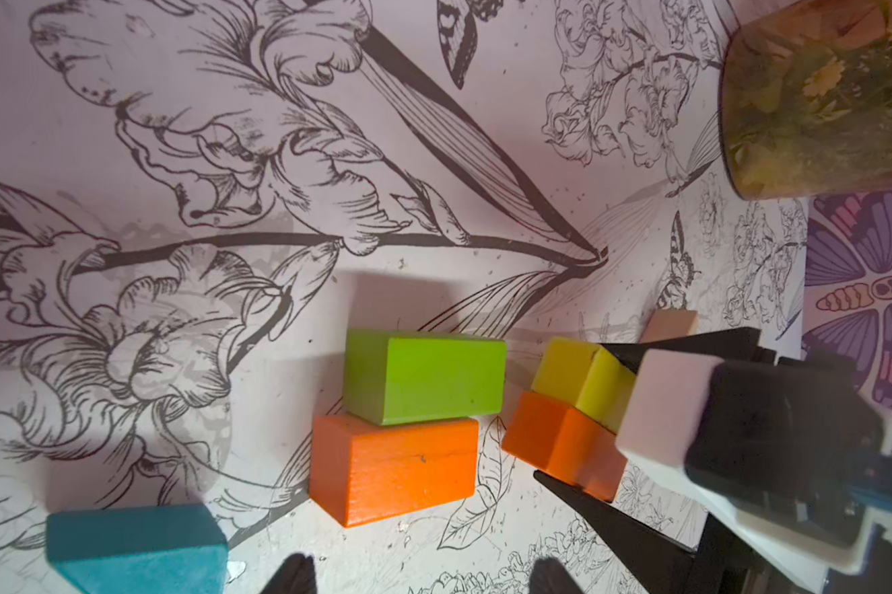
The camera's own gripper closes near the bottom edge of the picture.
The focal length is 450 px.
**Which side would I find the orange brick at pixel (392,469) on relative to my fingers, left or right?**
left

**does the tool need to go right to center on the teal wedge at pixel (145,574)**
Nope

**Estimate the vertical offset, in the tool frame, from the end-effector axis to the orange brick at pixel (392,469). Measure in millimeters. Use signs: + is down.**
26

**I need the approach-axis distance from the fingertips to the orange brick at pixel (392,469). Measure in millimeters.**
59

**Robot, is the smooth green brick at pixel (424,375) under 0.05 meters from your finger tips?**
Nope

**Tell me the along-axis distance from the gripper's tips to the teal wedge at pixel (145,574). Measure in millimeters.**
14

